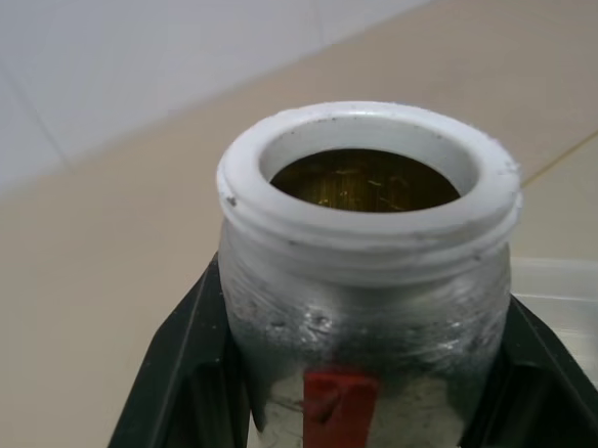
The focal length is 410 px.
1. What's the camera depth reading for point (x=368, y=188) in cm? Round it.
About 7 cm
2. Of point (x=233, y=441) and point (x=546, y=171), which has the smaller depth?
Point (x=233, y=441)
3. What is the depth value of point (x=348, y=170) in cm? Round it.
About 7 cm
4. What depth does the camera see point (x=259, y=357) at in cm? Round it.
About 6 cm
5. Check whether the distance from the camera to point (x=242, y=427) is below 3.1 cm.
No
6. Distance from point (x=242, y=427) to point (x=348, y=170) in cm? Round it.
About 5 cm
